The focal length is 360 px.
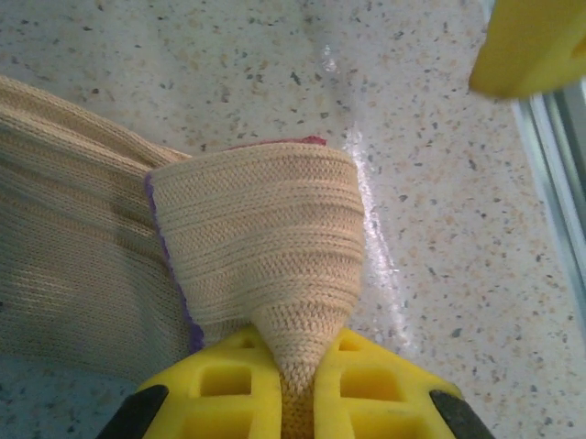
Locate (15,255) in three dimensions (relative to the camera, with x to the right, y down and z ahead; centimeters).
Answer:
(-8.6, 1.1, 10.9)

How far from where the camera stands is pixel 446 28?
157mm

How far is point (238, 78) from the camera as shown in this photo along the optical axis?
134 mm

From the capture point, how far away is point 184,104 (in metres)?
0.13

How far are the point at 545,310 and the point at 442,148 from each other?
0.09 metres

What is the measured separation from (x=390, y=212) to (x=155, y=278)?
0.304 ft

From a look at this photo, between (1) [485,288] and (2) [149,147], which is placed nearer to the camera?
(2) [149,147]

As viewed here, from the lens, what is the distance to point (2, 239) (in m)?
0.11

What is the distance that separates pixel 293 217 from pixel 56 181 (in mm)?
77

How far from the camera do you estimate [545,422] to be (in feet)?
0.52

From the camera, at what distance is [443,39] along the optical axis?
15.7 centimetres

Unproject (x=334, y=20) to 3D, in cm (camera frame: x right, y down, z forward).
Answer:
(1.7, -8.1, 14.5)

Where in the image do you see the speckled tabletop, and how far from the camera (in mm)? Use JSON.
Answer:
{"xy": [274, 73], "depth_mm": 138}

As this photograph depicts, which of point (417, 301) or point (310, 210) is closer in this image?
point (310, 210)

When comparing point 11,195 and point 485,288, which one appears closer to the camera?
point 11,195

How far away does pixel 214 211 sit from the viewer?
8.5 cm

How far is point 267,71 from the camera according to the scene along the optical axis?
13.7cm

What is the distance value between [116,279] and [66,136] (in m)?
0.05
